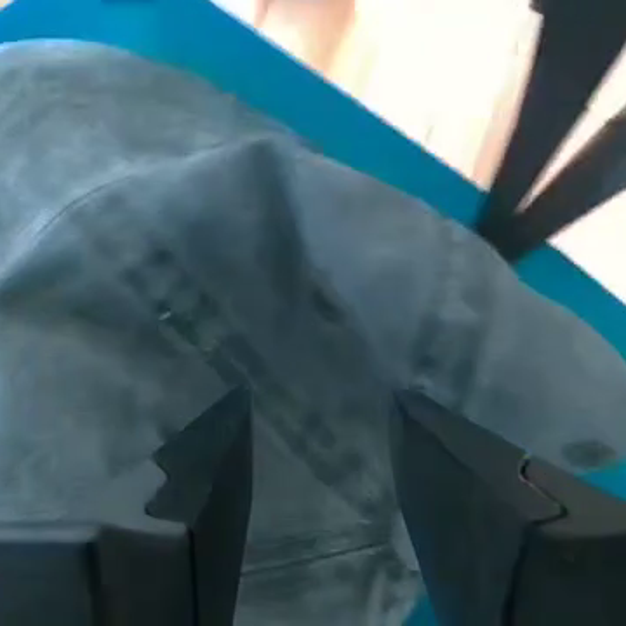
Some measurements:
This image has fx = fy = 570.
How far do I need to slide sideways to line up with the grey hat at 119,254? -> left by 2.0 inches
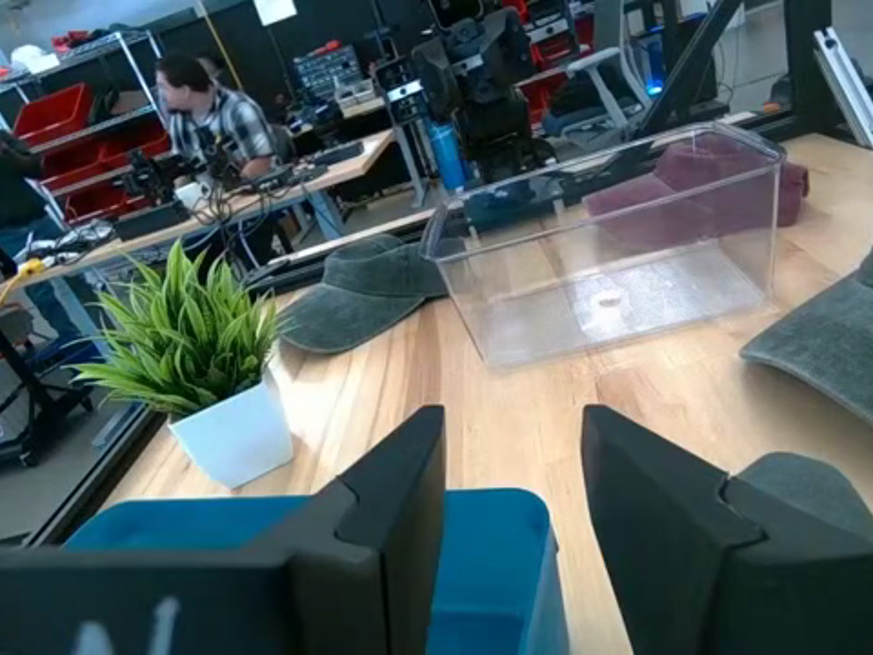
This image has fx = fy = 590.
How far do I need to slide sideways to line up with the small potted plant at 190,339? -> left by 7.3 inches
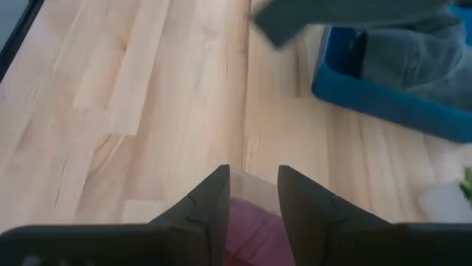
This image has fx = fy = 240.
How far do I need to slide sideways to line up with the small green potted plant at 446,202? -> right by 8.7 inches
